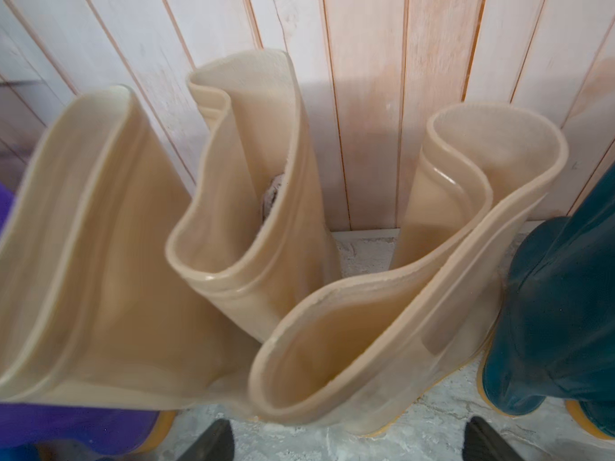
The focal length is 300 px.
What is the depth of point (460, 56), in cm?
28.7
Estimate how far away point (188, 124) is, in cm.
36.2
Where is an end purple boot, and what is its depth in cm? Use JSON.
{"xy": [121, 431], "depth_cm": 27.7}
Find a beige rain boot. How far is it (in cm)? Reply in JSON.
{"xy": [82, 325], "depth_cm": 11.5}
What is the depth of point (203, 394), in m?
0.20
